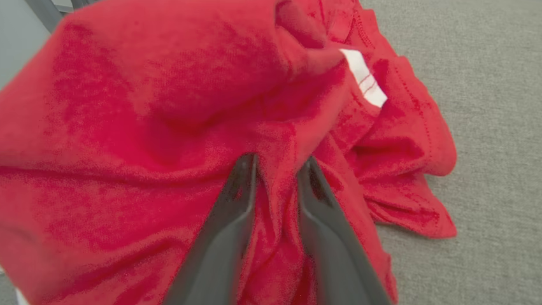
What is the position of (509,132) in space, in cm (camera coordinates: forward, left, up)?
(17.6, -13.6, 1.1)

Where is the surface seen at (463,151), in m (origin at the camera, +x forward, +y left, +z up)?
(0.171, -0.106, 0.000)

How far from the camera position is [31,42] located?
1.963 feet

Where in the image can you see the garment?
[146, 118]

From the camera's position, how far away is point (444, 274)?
0.461 ft

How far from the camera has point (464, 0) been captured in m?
0.254

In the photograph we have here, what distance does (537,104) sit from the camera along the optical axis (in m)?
0.185

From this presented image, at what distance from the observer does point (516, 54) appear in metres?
0.212

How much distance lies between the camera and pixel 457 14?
0.243 metres

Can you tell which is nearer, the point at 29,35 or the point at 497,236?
the point at 497,236

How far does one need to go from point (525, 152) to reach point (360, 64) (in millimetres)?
106

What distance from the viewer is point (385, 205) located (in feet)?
0.482

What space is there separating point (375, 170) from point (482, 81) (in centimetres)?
11.9

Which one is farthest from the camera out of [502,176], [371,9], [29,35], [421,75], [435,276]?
[29,35]

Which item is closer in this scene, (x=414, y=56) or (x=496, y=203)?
(x=496, y=203)

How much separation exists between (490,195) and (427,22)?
0.484ft

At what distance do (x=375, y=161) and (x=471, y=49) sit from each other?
13.9cm

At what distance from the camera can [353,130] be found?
14.3 centimetres
